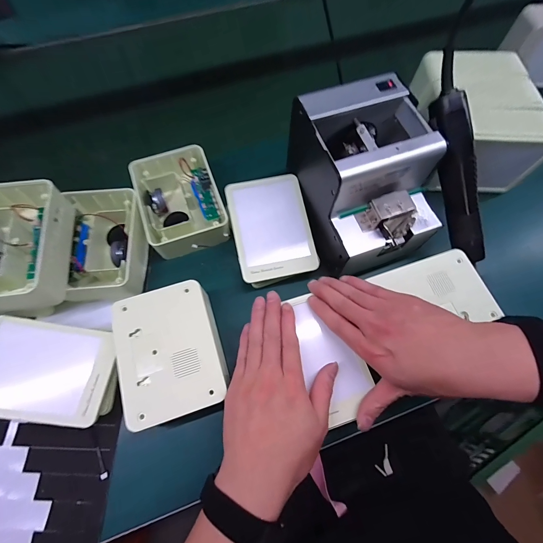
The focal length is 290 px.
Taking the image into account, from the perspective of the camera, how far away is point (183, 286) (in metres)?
0.332

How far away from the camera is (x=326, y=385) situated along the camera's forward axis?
0.909 feet

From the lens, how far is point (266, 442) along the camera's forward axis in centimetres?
23.9

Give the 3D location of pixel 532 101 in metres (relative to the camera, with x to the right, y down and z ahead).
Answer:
(0.348, -0.226, 0.387)

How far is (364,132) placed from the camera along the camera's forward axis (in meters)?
0.324

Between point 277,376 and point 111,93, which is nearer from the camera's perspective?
point 277,376

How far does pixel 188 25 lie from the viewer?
63.7 centimetres

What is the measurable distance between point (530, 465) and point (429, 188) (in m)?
0.834

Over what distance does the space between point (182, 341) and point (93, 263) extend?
0.584ft

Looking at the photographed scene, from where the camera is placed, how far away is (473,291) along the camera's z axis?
1.093 ft

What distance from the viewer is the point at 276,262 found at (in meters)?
0.372

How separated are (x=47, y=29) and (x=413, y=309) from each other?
0.832m

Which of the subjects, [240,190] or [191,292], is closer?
[191,292]

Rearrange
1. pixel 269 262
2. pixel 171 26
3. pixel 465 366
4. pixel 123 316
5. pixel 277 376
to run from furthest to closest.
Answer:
pixel 171 26 > pixel 269 262 > pixel 123 316 > pixel 277 376 > pixel 465 366

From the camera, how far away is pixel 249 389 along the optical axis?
0.267m

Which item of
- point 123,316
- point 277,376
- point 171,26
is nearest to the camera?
point 277,376

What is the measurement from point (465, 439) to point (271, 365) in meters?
0.764

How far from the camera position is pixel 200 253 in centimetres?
40.6

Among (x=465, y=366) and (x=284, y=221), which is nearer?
(x=465, y=366)

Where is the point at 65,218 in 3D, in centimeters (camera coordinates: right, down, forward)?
(-25.1, -6.4, 35.0)

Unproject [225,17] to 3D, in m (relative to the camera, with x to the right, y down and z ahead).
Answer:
(-0.101, -0.554, 0.635)

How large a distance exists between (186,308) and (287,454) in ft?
0.586

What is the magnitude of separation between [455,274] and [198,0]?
2.450 ft
